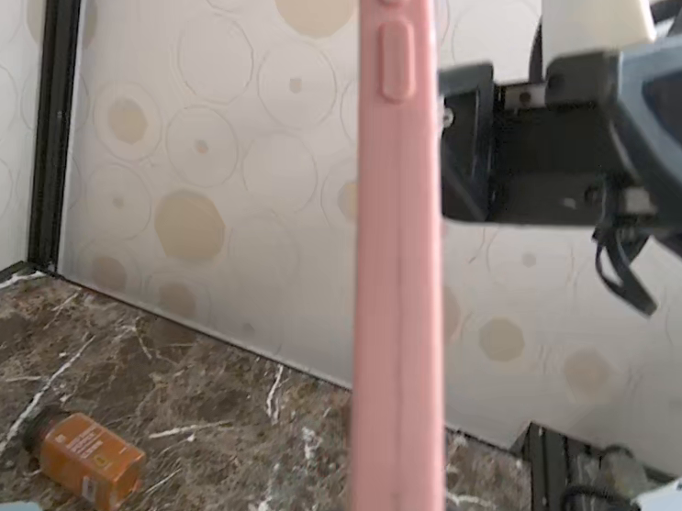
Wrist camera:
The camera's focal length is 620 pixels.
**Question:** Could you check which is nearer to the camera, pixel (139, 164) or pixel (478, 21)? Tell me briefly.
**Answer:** Pixel (478, 21) sits closer.

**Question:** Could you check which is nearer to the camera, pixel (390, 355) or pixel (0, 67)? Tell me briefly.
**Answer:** Pixel (390, 355) sits closer.

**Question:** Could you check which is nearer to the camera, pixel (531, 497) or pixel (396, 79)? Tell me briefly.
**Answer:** Pixel (396, 79) sits closer.

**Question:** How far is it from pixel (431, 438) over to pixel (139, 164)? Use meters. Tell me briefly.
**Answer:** About 0.851 metres.

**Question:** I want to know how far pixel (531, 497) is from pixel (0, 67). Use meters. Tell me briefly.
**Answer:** Just about 0.783 metres.

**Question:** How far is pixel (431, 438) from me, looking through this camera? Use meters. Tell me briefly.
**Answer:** Roughly 0.070 metres from the viewpoint.

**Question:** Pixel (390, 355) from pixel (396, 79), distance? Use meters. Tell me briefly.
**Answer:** The distance is about 0.033 metres.

